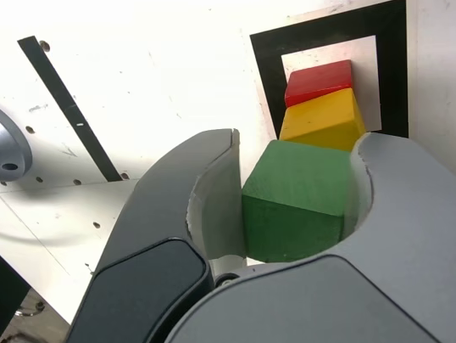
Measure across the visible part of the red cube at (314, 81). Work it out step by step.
Physical span ≈ 4.2 cm
Opposite edges: (286, 91), (350, 70)
Span in the image = √((350 - 286)² + (91 - 70)²) = 67 px
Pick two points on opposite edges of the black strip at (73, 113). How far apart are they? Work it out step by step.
Physical span ≈ 14.8 cm
Opposite edges: (25, 38), (116, 180)
Span in the image = √((116 - 25)² + (180 - 38)²) = 169 px
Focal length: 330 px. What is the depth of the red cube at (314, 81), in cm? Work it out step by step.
Distance = focal length · physical span / span in the image = 330 · 4.2 / 67 = 20.7 cm
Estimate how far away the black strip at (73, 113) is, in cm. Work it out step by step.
Distance = focal length · physical span / span in the image = 330 · 14.8 / 169 = 28.9 cm
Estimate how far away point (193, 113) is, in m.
0.273
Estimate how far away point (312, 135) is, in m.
0.171
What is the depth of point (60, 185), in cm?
36.8
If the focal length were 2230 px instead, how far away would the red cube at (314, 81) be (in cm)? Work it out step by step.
Distance = focal length · physical span / span in the image = 2230 · 4.2 / 67 = 139.8 cm
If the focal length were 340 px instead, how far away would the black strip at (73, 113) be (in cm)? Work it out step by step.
Distance = focal length · physical span / span in the image = 340 · 14.8 / 169 = 29.8 cm
